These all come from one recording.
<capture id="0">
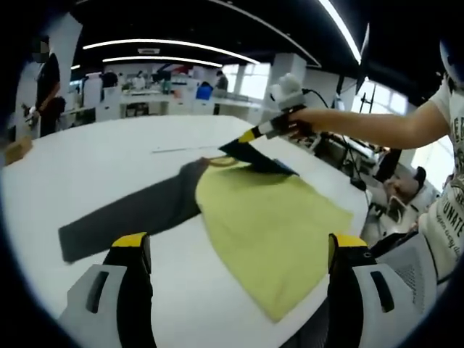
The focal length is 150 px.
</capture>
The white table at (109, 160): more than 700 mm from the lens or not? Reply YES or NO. NO
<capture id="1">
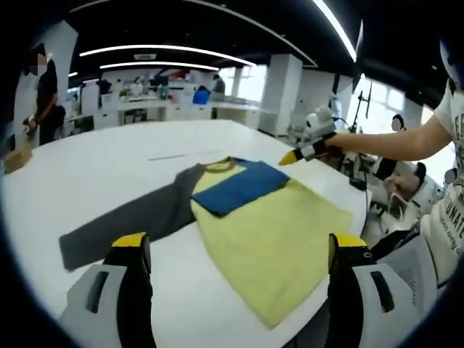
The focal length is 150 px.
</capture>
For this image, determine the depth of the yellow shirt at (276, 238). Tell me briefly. Estimated at 266 mm.
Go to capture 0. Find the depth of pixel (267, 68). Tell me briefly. 4410 mm from the camera.
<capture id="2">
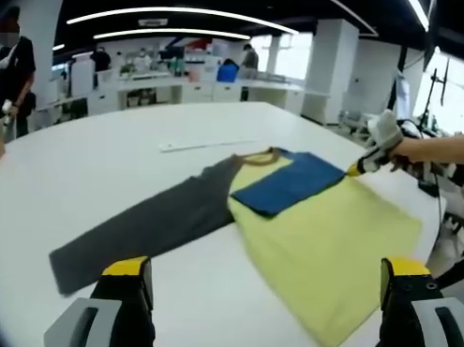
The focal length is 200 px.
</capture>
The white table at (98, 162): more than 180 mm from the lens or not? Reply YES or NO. YES
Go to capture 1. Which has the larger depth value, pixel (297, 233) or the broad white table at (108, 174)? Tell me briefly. The broad white table at (108, 174) is further away.
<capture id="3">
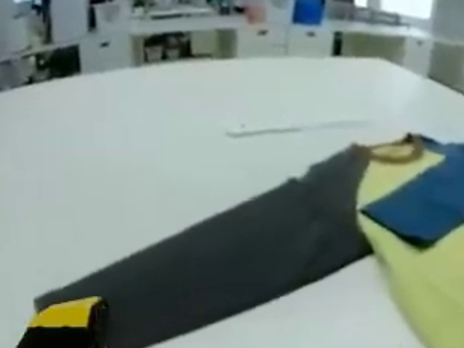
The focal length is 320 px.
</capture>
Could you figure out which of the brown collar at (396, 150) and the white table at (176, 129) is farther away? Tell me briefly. The white table, it's more distant.
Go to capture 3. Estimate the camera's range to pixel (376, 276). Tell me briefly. Maybe 256 mm.
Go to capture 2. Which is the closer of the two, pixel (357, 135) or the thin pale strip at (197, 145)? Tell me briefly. Going with the thin pale strip at (197, 145).
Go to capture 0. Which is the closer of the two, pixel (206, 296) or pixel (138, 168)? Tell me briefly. I'd say pixel (206, 296).
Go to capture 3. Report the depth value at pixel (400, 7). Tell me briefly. Around 4374 mm.
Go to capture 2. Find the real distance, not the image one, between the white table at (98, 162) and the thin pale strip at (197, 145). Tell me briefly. It comes to 288 mm.
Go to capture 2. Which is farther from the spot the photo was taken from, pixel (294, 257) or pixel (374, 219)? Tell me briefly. Pixel (374, 219) is further away.
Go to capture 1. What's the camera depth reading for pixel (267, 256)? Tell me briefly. 226 mm or so.
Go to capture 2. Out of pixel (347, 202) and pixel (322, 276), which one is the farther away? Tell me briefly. Probably pixel (347, 202).
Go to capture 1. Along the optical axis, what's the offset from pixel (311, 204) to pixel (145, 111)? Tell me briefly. Pixel (145, 111) sits 3512 mm further back.
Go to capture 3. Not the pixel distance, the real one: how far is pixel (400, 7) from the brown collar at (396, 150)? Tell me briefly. Approximately 5419 mm.
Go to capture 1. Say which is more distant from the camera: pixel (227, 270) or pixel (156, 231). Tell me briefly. Pixel (156, 231) is further away.
